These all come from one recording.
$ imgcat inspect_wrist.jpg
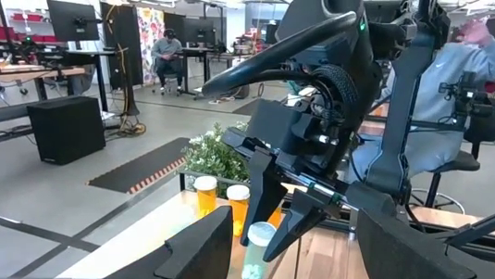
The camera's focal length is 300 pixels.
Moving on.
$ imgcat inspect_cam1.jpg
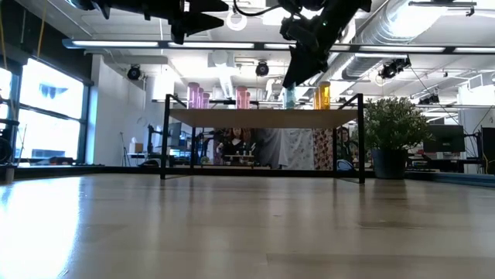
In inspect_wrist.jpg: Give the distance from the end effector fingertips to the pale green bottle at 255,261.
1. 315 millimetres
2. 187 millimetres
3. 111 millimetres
2.
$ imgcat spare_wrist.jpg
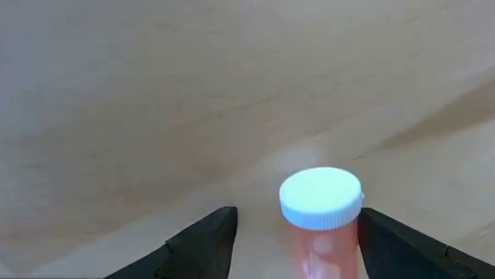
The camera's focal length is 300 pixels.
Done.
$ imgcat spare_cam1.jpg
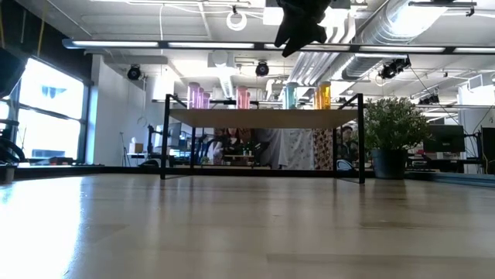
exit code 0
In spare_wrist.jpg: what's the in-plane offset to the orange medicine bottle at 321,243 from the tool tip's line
Right by 7 millimetres; down by 8 millimetres
